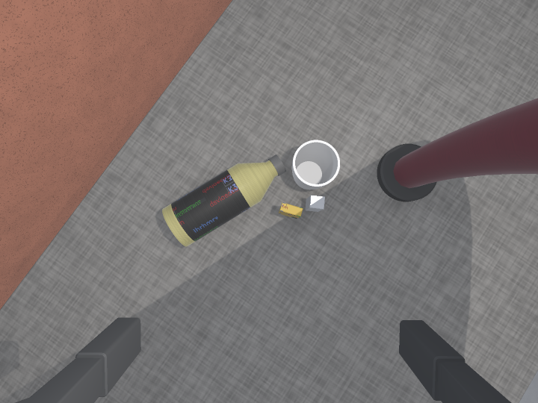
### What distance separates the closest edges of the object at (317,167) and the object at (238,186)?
roughly 9 millimetres

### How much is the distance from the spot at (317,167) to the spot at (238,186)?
roughly 141 millimetres

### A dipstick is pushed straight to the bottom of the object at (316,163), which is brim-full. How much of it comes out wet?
roughly 85 millimetres

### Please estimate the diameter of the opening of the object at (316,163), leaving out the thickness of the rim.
roughly 57 millimetres

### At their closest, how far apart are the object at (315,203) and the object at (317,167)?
roughly 9 millimetres

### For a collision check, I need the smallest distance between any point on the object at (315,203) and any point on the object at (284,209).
roughly 10 millimetres

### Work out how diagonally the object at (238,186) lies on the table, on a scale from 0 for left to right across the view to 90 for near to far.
roughly 32°

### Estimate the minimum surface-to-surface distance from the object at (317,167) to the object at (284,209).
roughly 30 millimetres

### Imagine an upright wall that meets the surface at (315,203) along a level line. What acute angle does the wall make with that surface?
roughly 89°

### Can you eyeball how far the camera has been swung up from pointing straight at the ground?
roughly 6°

